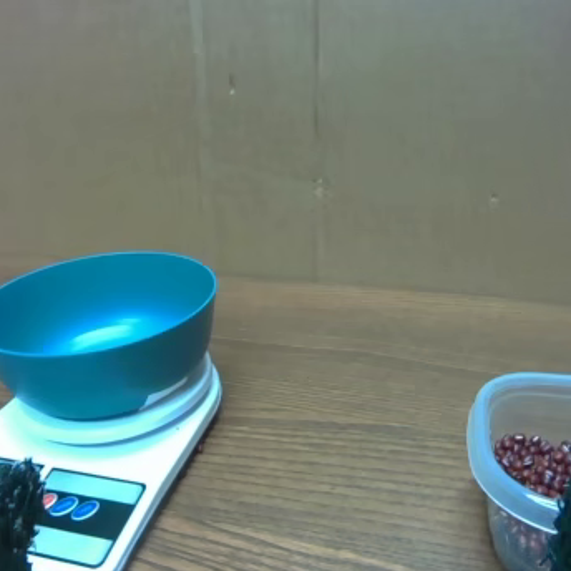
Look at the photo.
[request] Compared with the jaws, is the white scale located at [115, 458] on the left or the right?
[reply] left
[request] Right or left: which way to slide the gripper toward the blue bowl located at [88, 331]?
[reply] left
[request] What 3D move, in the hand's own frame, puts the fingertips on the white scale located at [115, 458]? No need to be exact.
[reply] 12 centimetres to the left, then 17 centimetres down, then 20 centimetres forward
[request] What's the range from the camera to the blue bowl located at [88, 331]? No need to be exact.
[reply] 45 centimetres
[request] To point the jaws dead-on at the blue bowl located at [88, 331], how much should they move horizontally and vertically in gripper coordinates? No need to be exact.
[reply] 18 centimetres to the left, then 14 centimetres down
